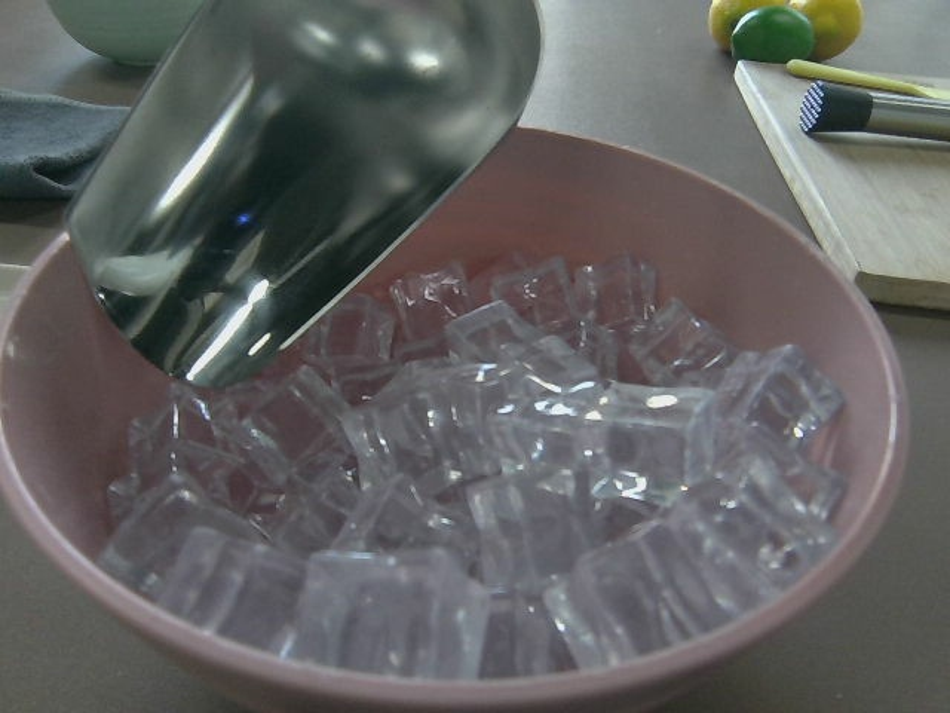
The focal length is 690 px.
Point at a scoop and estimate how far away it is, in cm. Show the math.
Pixel: (302, 129)
Opposite edges: (188, 29), (399, 240)
Size in pixels = sqrt((399 - 188)^2 + (240 - 29)^2) = 298 px
True size ≈ 7.4 cm
Distance from the camera = focal length * true size / size in pixels = 690 * 7.4 / 298 = 17.1 cm
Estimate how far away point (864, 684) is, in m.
0.20
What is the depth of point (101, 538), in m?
0.15
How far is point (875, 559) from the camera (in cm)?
22.8
